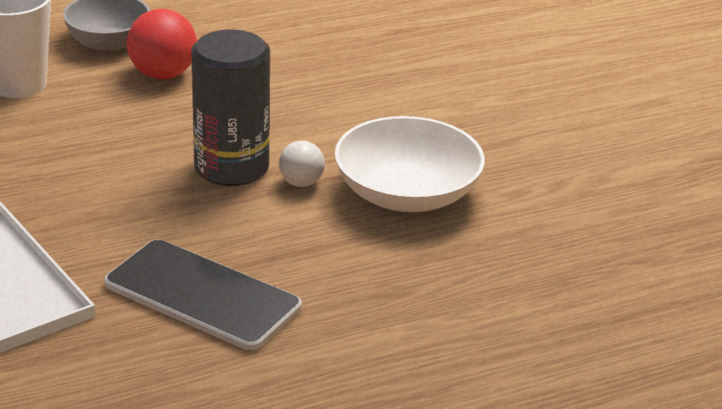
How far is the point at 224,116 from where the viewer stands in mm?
1305

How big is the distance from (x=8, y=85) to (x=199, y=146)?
22.9 cm

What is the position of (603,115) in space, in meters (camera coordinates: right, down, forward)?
(0.229, -0.084, 1.475)

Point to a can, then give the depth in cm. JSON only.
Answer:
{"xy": [231, 106], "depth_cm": 130.0}

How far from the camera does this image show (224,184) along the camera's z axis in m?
1.344

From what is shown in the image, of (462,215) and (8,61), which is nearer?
(462,215)

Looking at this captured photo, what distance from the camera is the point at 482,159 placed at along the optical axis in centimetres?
133.3

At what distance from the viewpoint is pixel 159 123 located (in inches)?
56.30

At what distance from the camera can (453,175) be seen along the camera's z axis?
1.362 meters

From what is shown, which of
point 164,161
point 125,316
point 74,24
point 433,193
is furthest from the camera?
point 74,24

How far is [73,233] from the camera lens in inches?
50.47

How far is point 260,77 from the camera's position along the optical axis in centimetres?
129.9

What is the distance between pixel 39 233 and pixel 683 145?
1.927ft

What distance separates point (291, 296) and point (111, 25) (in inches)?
19.06

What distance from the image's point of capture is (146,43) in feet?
4.775

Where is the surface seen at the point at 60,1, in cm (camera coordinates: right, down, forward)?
(-31.4, -21.2, 162.4)

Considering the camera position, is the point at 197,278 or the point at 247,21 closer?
the point at 197,278

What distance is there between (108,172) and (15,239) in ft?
0.406

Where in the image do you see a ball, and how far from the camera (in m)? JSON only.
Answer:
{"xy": [301, 164], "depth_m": 1.327}
